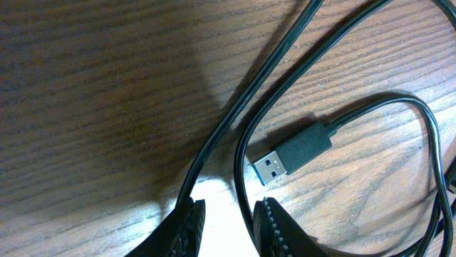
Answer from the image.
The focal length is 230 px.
**How far away along the pointing direction is the black USB plug @ (309, 143) from the gripper fingertips? Answer in a sentence.**
The fingertips would draw level with the black USB plug @ (309, 143) after a forward move of 26 millimetres.

**Which horizontal and vertical shift centers the end effector on the black USB plug @ (309, 143)? Answer in a sentence.**
The horizontal and vertical correction to target the black USB plug @ (309, 143) is 39 millimetres right and 17 millimetres up.

